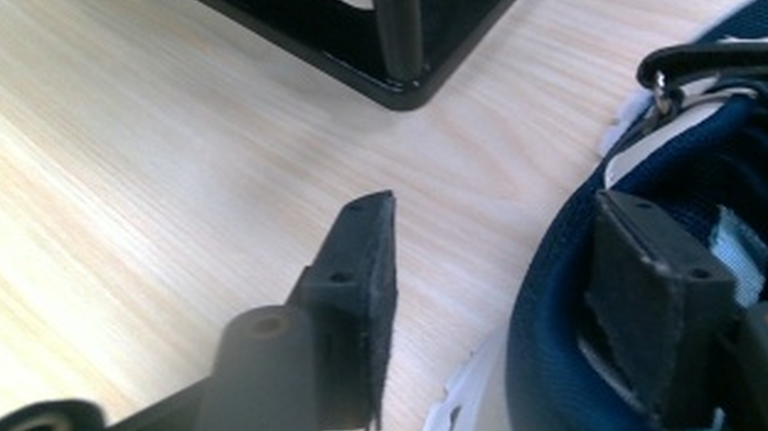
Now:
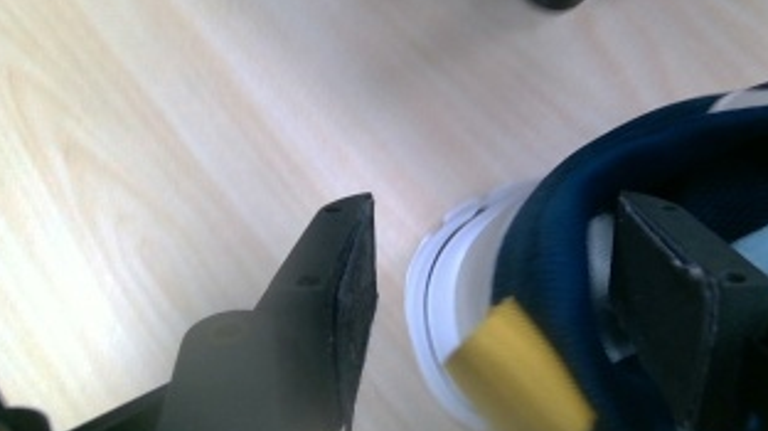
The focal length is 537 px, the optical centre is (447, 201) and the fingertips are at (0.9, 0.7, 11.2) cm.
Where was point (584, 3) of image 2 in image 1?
[435, 98]
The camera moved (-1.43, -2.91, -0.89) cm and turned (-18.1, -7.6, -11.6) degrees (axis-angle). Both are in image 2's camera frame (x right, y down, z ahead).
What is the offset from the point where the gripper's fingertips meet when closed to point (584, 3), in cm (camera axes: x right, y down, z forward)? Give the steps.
In image 1: (435, 98)
Lens distortion: small
Corrected for the turn = (435, 98) rotated by (18.1, 7.6, 11.6) degrees = (552, -90)
Shift in y = -90 − 3 = -93 px
Pixels from centre = -90 − 201 = -291 px
Depth = (focal length × move down − pixels from centre × move ahead) ÷ shift = (537 × (-2.91) − (-291) × (-0.89)) ÷ (-93) = (-1562.67 − 258.99) ÷ (-93) = -1821.66 ÷ (-93) = 19.6 cm
Right of the camera = (x − centre x) × depth ÷ focal length = (584 − 447) × 19.6 ÷ 537 = 5.0 cm
Down from the camera = (y − centre y) × depth ÷ focal length = (3 − 201) × 19.6 ÷ 537 = -7.2 cm
Offset = (right, down, depth) − fingertips = (5.0, -7.2, 19.6) − (0.9, 0.7, 11.2) = (4.1, -7.9, 8.4) cm
Would closing now pinch that exact spot? no
